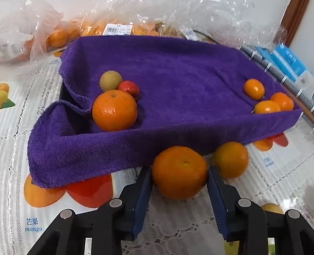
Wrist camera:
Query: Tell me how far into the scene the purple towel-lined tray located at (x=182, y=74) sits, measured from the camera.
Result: 9.8 in
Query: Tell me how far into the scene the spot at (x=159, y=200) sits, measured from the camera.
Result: 4.9 in
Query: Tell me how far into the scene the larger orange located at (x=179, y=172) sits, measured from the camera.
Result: 4.2 in
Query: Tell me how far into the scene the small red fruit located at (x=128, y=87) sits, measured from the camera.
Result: 6.8 in
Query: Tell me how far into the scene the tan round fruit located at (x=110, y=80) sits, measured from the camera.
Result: 6.9 in
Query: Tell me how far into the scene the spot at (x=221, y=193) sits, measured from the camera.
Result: 3.3 in
